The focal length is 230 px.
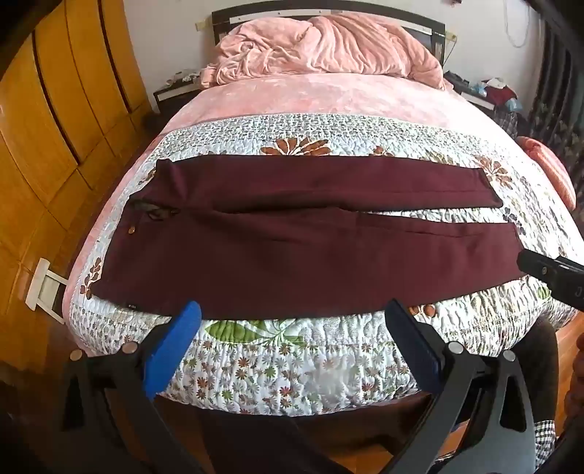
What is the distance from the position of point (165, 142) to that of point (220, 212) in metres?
0.47

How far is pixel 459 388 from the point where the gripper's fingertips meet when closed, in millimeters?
102

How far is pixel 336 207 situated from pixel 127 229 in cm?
41.5

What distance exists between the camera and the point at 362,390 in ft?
0.70

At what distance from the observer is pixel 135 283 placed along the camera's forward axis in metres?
0.30

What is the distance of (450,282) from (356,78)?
111.5 centimetres

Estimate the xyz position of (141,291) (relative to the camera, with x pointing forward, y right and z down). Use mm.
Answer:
(290, -242, 82)

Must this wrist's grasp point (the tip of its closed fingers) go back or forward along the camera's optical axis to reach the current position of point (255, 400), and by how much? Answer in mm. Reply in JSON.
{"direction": "forward", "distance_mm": 76}

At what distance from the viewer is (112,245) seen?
1.145 feet

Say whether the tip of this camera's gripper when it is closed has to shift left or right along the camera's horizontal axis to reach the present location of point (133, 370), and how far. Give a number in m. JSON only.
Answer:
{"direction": "left", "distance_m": 0.055}

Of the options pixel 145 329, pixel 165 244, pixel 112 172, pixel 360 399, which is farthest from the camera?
pixel 112 172

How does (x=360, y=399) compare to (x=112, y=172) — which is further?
(x=112, y=172)

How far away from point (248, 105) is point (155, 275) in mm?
676

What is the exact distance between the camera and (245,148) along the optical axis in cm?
50.6

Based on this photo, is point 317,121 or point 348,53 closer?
point 317,121

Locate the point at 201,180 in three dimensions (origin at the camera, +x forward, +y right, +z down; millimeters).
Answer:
(411, -185, -120)

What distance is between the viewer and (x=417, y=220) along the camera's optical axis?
0.35 m

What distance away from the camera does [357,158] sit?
0.44 metres

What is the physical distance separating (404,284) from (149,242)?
1.391 feet

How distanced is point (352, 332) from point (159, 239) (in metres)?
0.34

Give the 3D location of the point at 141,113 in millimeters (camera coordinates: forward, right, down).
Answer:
(1495, -1441, -1196)

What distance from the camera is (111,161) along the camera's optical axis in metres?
1.26

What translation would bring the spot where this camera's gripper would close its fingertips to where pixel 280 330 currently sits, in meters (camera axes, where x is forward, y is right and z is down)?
(0.132, -0.017, 0.077)

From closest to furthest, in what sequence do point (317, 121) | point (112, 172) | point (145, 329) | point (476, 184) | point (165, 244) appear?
point (145, 329)
point (165, 244)
point (476, 184)
point (317, 121)
point (112, 172)

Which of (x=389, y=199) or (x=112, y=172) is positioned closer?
(x=389, y=199)

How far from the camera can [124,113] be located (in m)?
1.27

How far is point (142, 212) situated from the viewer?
0.38 m
